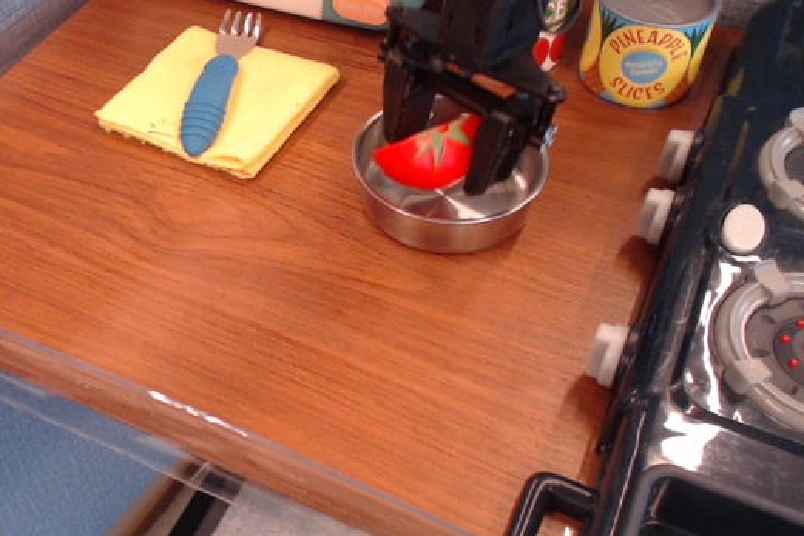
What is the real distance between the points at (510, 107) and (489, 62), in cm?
2.2
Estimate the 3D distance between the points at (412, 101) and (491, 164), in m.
0.059
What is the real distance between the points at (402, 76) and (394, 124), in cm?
2.8
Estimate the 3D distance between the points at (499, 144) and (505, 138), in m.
0.004
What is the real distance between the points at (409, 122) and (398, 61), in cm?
3.9
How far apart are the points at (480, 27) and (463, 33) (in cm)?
1.0
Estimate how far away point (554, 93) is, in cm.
41.0
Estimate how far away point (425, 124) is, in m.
0.493
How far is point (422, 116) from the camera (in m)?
0.486
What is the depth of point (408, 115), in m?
0.475
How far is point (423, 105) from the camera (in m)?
0.481
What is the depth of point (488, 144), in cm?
43.2
